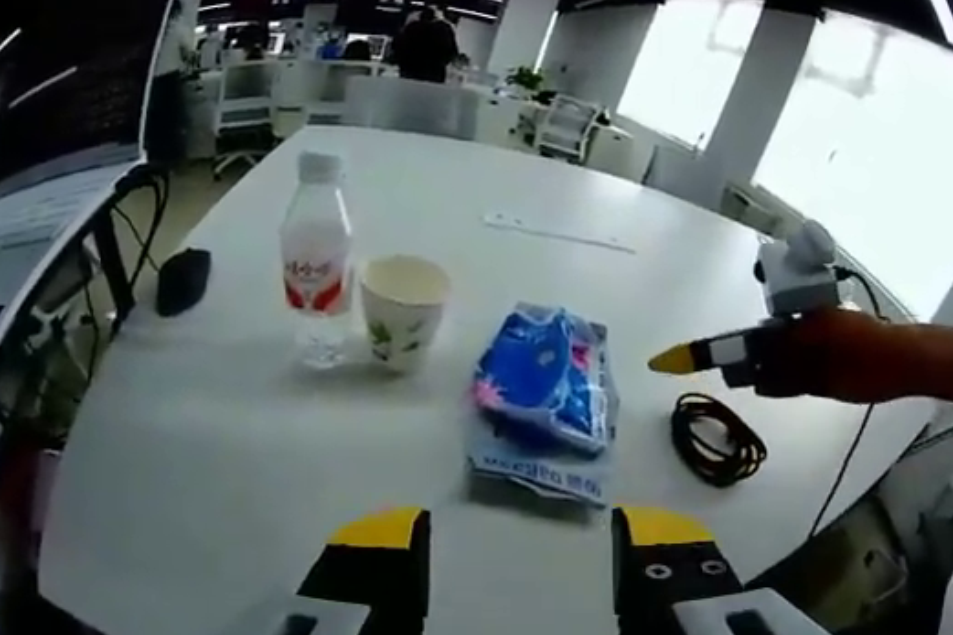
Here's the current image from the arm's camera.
| the paper cup at column 403, row 286 length (centimeters) | 9.2 |
| gripper opening for the paper cup at column 403, row 286 (centimeters) | 5.9 |
| estimated 3D distance, the blue plastic packet at column 540, row 374 to the paper cup at column 403, row 286 (centimeters) | 13.3 |
